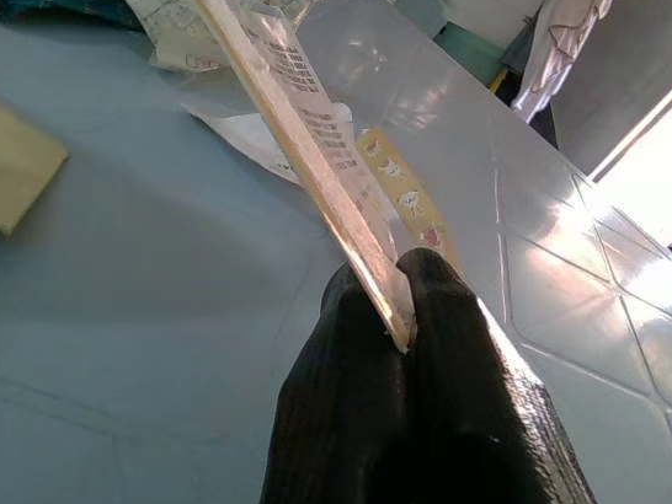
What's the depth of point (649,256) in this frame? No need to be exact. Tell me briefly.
It's about 46 centimetres away.
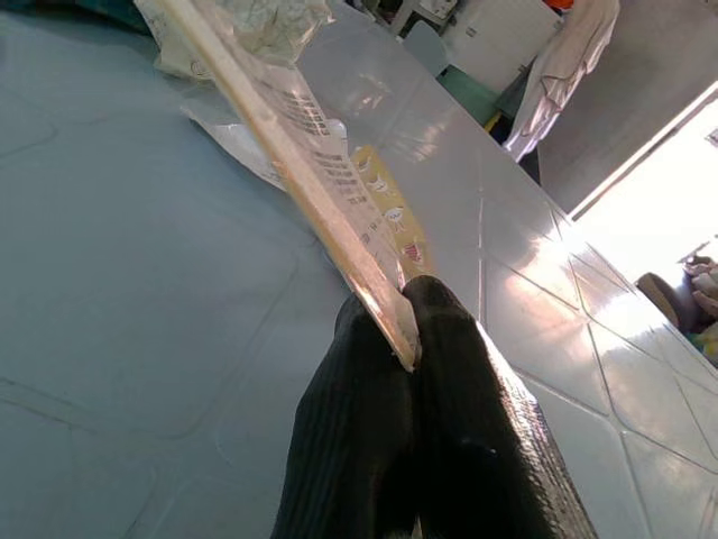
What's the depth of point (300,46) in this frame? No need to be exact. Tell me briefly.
It's about 26 centimetres away.
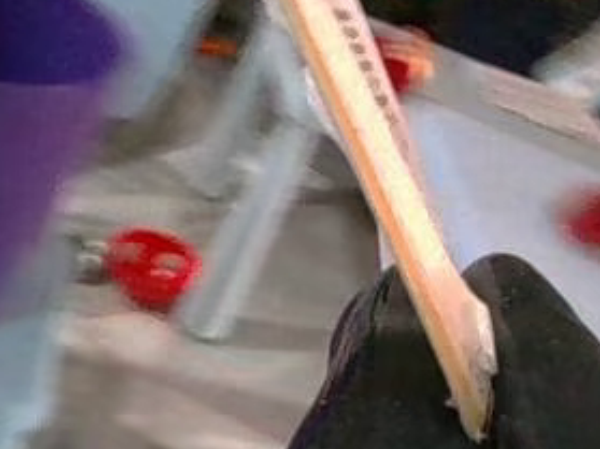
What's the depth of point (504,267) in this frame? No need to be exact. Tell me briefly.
It's about 8 centimetres away.
